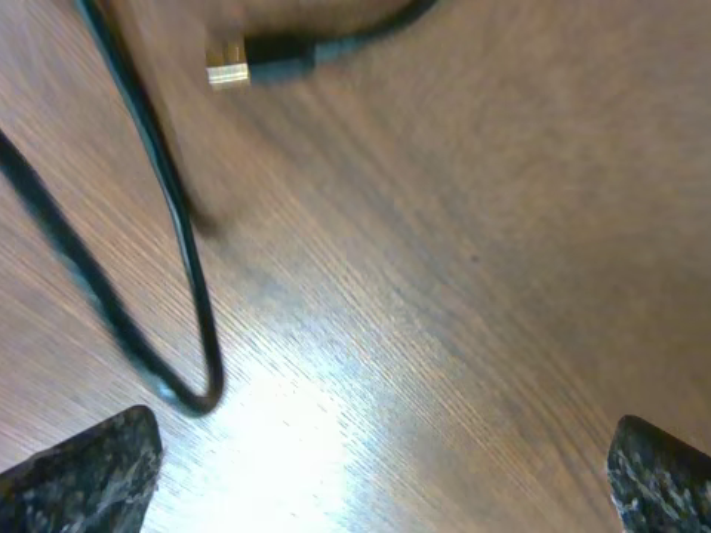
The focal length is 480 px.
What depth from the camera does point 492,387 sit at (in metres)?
0.23

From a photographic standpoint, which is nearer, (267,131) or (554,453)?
(267,131)

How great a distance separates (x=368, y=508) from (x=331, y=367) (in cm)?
9.5

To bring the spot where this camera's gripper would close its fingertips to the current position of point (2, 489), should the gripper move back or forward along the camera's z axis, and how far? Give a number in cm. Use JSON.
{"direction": "back", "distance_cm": 2.9}

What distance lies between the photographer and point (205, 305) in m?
0.19

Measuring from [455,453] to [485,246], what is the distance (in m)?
0.12

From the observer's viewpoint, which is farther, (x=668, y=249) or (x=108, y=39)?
(x=668, y=249)

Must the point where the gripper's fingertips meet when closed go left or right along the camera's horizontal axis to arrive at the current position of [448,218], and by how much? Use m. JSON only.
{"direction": "right", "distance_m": 0.029}

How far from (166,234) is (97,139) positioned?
38 mm

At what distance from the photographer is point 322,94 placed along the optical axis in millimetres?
163

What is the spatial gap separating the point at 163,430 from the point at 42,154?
123mm

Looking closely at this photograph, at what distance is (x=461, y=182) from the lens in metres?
0.18

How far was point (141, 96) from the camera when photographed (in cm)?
15.9

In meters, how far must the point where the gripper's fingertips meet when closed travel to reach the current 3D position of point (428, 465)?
0.17

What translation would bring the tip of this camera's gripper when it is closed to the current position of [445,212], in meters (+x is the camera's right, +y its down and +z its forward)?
(0.028, -0.055, 0.090)

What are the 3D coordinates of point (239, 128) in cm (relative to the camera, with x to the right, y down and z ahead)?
(-3.9, -4.7, 16.6)

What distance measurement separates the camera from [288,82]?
161 mm

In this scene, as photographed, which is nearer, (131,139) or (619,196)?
(131,139)

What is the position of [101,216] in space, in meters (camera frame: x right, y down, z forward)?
(-0.088, -0.017, 0.175)

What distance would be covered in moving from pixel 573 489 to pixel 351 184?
22.0 centimetres

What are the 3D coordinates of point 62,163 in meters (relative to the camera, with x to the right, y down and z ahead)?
(-0.096, -0.034, 0.166)

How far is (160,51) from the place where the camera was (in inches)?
6.07

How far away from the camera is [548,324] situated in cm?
21.3

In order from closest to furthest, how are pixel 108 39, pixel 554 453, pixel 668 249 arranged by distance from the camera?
pixel 108 39, pixel 668 249, pixel 554 453

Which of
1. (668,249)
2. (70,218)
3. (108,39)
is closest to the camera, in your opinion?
(108,39)

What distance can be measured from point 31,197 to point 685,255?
259 millimetres

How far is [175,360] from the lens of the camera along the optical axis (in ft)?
0.67
